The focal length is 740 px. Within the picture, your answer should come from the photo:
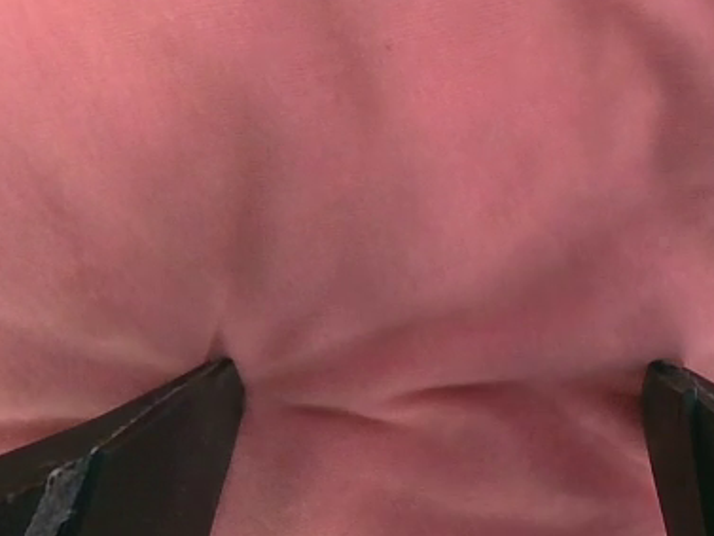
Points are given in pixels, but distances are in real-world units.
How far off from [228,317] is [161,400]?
0.82 inches

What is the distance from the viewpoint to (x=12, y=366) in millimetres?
134

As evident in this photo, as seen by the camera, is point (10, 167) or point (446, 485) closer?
point (10, 167)

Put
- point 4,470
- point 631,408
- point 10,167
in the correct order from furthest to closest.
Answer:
point 631,408 > point 10,167 > point 4,470

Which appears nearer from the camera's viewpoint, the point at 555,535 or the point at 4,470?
the point at 4,470

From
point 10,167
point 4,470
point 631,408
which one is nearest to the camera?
point 4,470

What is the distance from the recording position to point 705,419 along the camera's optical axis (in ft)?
0.371

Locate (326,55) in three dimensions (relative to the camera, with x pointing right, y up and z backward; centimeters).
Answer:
(-0.5, 3.4, -12.3)

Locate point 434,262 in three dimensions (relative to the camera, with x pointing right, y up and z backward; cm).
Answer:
(1.4, 0.1, -13.3)

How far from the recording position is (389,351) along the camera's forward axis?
0.138 metres

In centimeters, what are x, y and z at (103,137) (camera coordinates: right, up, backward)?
(-3.9, 2.0, -12.2)

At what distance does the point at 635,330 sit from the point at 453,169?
0.156 ft

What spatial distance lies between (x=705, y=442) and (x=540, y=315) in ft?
0.126

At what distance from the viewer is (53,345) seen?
13.3 centimetres

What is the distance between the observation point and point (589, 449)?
0.147 meters

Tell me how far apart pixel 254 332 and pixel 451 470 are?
0.050m

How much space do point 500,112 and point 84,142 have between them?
2.67 inches

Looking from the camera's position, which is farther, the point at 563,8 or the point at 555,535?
the point at 555,535

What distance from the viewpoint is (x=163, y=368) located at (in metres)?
0.139

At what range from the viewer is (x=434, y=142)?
12.8cm

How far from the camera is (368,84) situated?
0.408 ft

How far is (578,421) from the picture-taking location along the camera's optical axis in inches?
5.72

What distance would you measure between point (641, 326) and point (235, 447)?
0.083m
